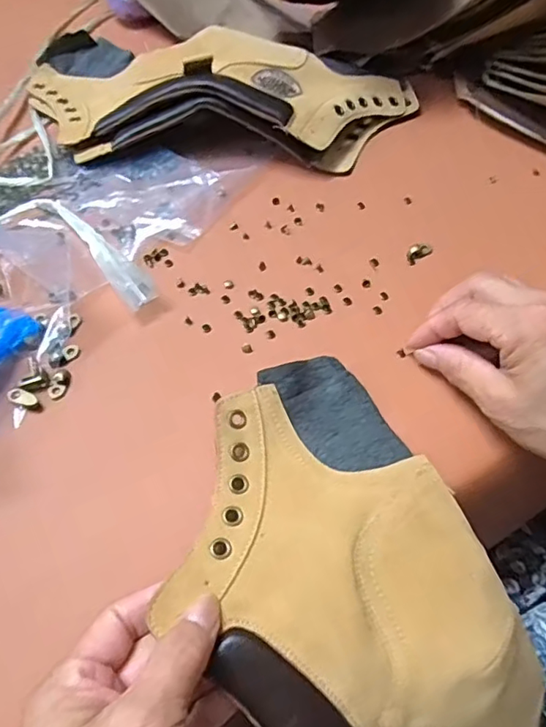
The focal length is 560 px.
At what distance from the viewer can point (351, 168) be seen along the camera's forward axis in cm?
42.6

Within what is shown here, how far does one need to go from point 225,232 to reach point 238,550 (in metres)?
0.22

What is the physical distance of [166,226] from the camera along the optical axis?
15.24 inches

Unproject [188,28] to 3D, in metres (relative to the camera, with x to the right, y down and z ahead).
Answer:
(-0.078, -0.310, 0.517)

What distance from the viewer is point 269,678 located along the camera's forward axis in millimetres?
227

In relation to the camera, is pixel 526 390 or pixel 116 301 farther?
pixel 116 301

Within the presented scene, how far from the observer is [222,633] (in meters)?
0.23

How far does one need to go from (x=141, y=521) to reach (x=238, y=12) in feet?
1.54

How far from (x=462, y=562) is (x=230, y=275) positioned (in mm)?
215

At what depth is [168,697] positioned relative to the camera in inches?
7.53

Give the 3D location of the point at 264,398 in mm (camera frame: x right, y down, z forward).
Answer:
(-4, 18, 287)

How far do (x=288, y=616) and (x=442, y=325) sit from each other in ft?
0.54

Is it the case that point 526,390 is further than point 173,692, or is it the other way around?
point 526,390

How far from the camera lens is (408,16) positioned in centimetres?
47.5

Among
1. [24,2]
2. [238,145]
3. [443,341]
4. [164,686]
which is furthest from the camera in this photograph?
[24,2]

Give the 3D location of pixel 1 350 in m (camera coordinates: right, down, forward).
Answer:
(-0.156, -0.007, 0.322)

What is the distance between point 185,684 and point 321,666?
0.06m

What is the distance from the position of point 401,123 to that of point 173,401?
0.31 metres

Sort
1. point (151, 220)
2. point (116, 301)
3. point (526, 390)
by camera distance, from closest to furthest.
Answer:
point (526, 390) → point (116, 301) → point (151, 220)

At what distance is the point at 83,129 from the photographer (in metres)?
0.44

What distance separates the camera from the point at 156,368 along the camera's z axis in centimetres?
33.0

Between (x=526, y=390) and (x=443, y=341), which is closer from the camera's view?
(x=526, y=390)

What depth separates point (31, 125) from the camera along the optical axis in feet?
1.50
